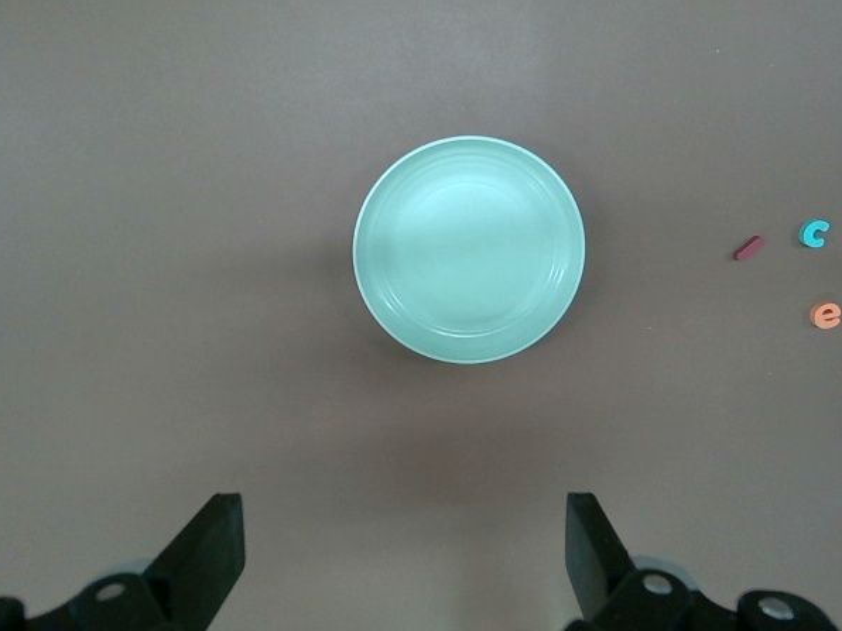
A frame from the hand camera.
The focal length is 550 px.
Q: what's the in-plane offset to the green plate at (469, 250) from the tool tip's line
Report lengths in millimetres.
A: It needs 35 millimetres to the right and 76 millimetres up.
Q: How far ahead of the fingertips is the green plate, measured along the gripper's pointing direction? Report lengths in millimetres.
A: 330 millimetres or so.
